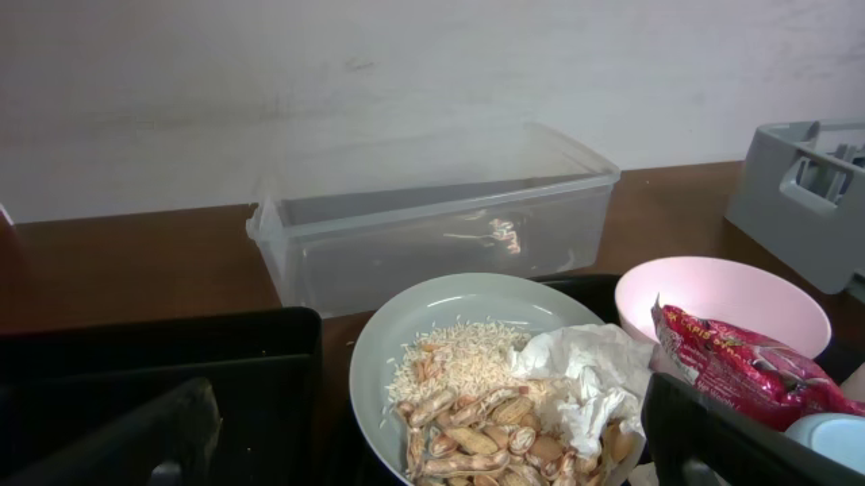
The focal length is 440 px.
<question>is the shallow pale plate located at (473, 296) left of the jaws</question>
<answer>no</answer>
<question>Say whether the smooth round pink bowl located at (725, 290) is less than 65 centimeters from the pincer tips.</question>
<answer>yes</answer>
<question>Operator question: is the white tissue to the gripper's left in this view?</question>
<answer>no</answer>
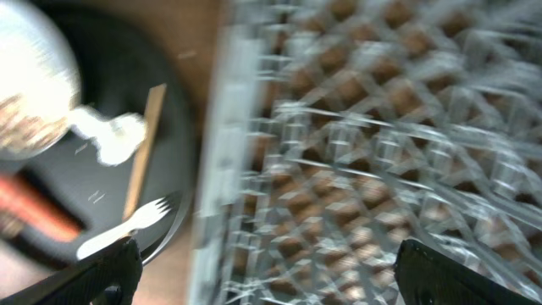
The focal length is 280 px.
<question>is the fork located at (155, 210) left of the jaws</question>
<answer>yes</answer>
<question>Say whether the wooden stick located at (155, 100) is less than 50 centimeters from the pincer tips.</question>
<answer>yes</answer>
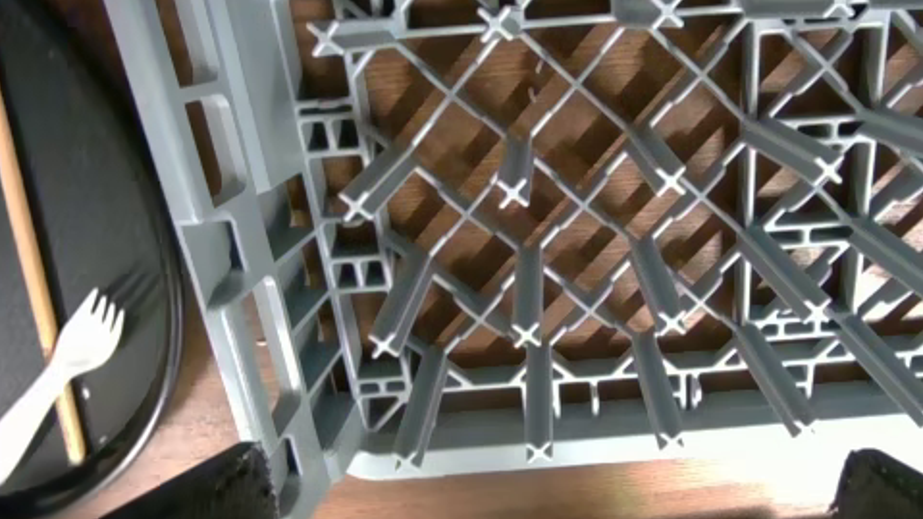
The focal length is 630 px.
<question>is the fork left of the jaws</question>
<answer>yes</answer>
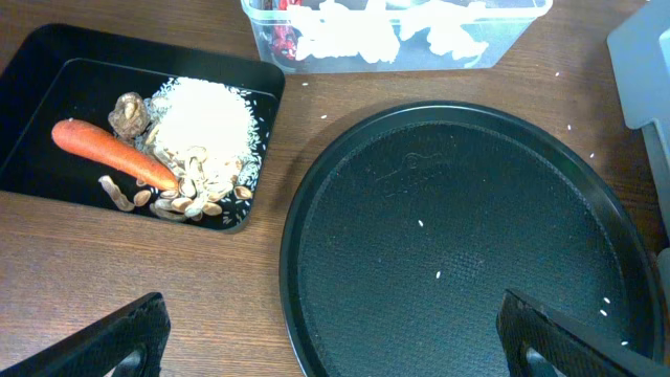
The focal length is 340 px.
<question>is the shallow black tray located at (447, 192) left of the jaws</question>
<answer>no</answer>
